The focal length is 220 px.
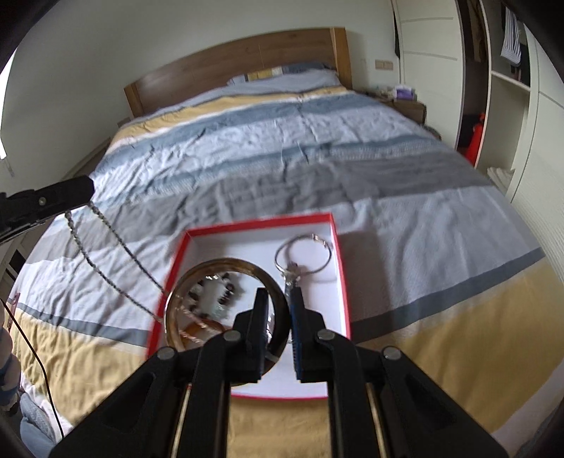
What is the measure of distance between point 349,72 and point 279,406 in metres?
1.854

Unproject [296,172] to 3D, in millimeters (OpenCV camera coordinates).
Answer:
(36, -130, 424)

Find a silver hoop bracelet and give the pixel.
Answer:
(307,255)

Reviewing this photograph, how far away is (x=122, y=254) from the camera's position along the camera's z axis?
346 millimetres

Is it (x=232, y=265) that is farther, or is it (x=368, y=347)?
(x=368, y=347)

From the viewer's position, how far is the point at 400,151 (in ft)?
1.414

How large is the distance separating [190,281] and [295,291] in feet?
0.217

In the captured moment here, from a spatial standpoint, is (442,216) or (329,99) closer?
(442,216)

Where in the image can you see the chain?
(109, 281)

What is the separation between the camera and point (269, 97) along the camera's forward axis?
42.16 inches

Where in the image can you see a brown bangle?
(197, 275)

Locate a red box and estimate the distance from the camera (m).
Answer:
[344,292], 0.193 m

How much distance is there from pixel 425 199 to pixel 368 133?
325 millimetres

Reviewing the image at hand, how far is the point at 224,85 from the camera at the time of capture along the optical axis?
1328mm

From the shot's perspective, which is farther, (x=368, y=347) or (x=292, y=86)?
(x=292, y=86)

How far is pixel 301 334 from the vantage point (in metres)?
0.083

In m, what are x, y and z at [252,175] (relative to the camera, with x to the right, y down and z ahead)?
(-0.055, -0.130, 0.445)

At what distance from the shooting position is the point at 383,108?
2.259 feet

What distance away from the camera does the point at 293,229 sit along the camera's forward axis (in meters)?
0.282

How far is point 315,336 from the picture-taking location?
0.261ft

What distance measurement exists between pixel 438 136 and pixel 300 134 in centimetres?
122.8
